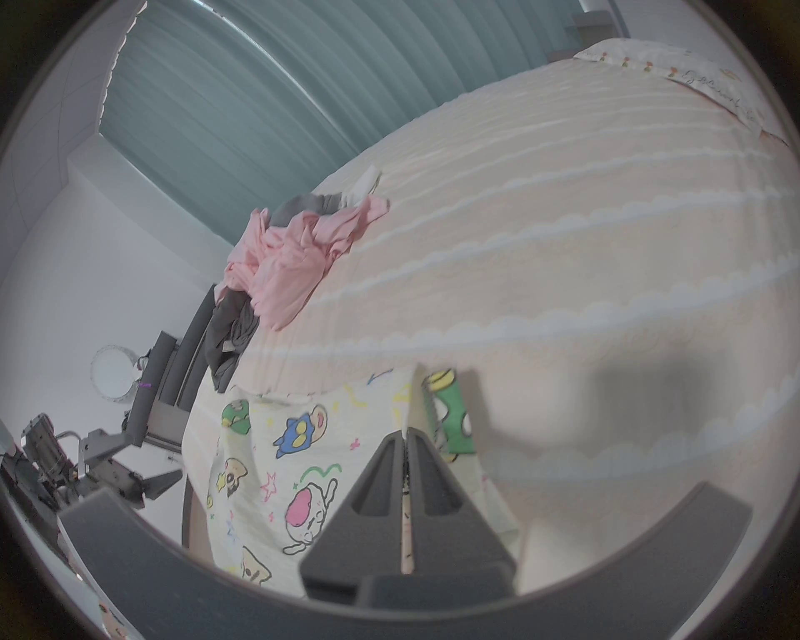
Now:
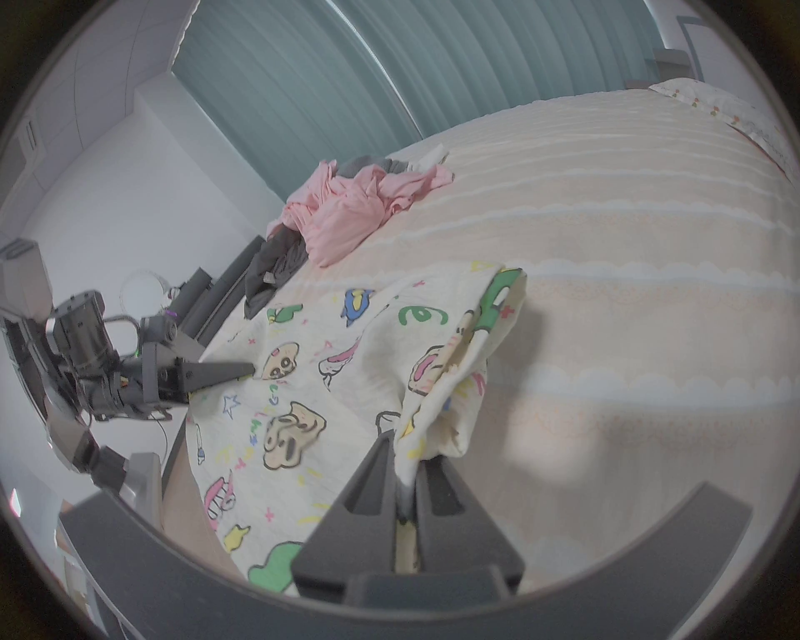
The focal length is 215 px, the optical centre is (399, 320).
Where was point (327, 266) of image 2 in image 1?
[281, 329]
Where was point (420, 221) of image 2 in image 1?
[361, 269]
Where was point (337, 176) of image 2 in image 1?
[270, 227]
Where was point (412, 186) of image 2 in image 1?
[348, 225]
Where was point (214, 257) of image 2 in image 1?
[173, 316]
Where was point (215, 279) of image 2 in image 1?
[180, 339]
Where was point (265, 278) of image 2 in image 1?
[224, 347]
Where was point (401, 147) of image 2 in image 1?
[335, 168]
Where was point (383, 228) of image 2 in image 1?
[328, 278]
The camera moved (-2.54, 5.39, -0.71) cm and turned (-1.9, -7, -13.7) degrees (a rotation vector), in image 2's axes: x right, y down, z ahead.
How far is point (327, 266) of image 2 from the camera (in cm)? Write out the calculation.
Match in image 1: (281, 329)
Lens distortion: too large to triangulate
Depth ~ 35.8 cm
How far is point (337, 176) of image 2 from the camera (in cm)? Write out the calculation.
Match in image 1: (270, 227)
Lens distortion: too large to triangulate
Depth ~ 37.9 cm
